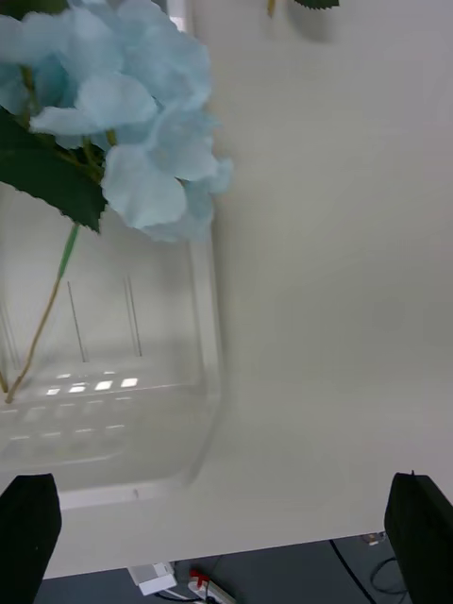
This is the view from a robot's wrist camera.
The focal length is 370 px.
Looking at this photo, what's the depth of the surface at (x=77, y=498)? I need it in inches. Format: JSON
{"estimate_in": 9.5}
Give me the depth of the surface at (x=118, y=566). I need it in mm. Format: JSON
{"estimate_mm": 413}
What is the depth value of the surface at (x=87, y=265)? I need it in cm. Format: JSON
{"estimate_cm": 31.5}
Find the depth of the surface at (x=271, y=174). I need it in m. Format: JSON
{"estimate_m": 0.317}
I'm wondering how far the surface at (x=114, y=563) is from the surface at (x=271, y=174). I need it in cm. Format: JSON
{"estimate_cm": 44.6}
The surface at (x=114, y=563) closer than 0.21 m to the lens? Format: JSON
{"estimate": false}
